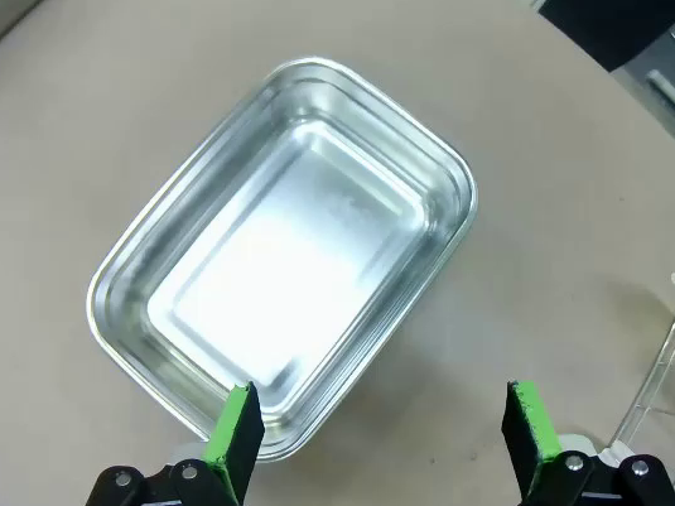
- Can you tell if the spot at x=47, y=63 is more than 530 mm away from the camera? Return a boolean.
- False
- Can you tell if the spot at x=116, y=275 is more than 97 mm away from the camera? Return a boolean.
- True
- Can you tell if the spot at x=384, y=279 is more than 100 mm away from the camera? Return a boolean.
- True
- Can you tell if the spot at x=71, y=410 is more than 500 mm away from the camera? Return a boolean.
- False
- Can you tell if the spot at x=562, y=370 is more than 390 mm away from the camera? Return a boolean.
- False
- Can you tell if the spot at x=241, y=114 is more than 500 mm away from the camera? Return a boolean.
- False
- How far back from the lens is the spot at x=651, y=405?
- 263 mm
